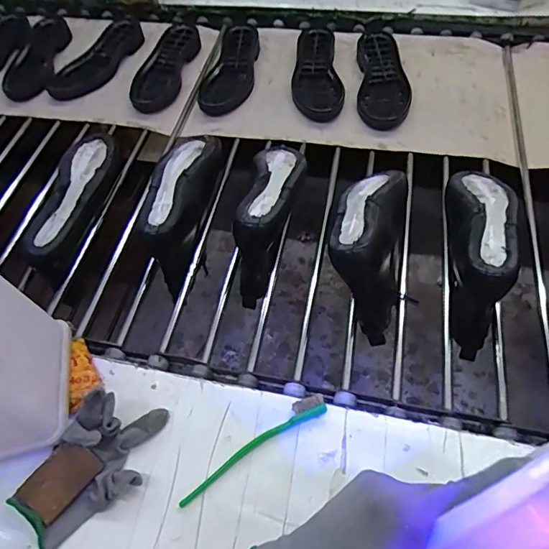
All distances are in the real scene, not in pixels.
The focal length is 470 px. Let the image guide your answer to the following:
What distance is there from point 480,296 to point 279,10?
2.611ft

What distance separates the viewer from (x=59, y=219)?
0.665 m

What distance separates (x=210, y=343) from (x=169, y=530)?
0.221m

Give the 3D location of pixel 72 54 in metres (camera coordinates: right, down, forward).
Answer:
(-0.438, -0.477, 1.020)

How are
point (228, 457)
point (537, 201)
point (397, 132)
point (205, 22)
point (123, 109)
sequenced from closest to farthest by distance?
point (228, 457)
point (537, 201)
point (397, 132)
point (123, 109)
point (205, 22)

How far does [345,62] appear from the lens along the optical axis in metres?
0.896

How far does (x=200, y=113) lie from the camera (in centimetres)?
87.9

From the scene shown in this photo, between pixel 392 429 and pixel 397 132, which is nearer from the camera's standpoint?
pixel 392 429

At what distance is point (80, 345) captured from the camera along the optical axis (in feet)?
1.816

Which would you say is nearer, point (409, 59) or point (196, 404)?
point (196, 404)

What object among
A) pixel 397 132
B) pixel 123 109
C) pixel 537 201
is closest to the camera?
pixel 537 201

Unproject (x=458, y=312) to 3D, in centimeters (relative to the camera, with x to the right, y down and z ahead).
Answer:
(22.9, 4.8, 58.7)

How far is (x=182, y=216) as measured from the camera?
64.8 cm

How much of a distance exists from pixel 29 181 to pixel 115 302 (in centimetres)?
33.2

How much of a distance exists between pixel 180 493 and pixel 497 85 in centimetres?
85.6

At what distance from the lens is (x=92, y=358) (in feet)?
1.792

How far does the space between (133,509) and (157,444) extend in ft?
0.211

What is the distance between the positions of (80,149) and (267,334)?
418 millimetres

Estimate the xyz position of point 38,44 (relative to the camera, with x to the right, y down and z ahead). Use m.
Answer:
(-0.508, -0.494, 1.014)

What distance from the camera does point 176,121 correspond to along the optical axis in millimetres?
881

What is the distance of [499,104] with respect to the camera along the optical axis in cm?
83.1

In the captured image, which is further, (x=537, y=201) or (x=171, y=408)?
(x=537, y=201)

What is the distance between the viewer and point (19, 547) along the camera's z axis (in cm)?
44.6
